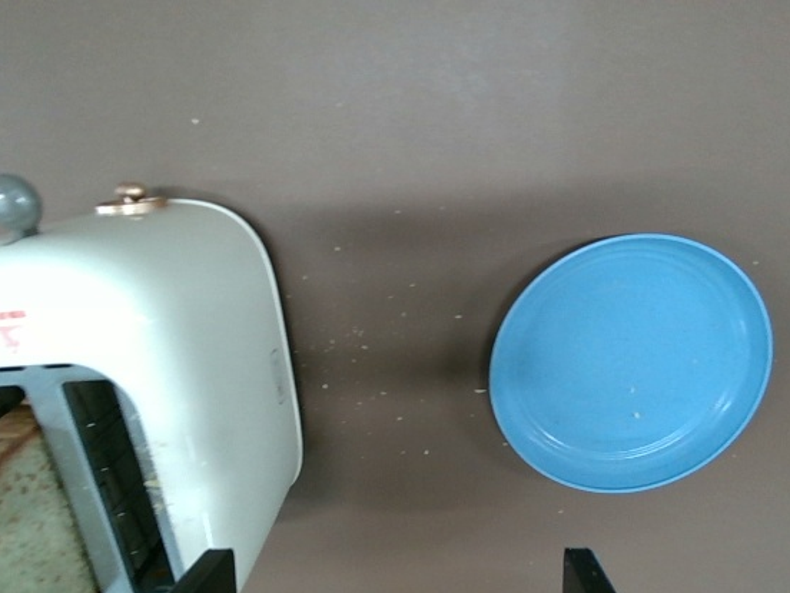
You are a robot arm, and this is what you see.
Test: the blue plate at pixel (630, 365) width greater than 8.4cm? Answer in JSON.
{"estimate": true}
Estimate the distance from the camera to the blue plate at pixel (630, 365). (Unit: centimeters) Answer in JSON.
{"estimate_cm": 41.1}
